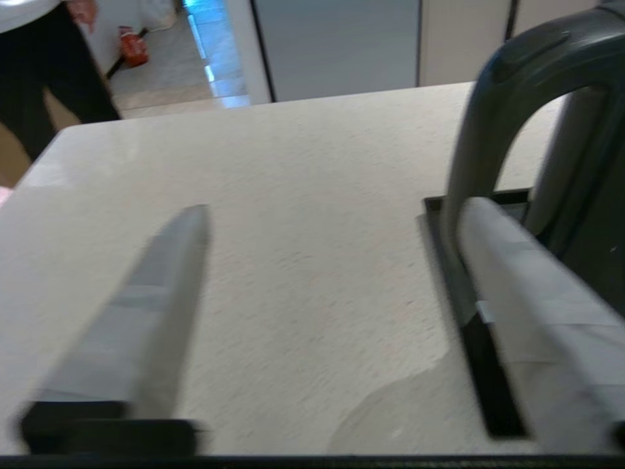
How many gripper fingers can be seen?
Two gripper fingers can be seen.

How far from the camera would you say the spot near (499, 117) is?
approximately 20.1 cm

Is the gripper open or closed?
The gripper is open, with a wide gap between its two fingers.

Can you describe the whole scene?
Two pale, blurry gripper fingers reach over a light, speckled surface. On the right is a dark, shiny object with a curved, arch-like part and a black base. Behind the surface are a grey panel, a tiled floor with a red item on it, and part of a person in dark trousers.

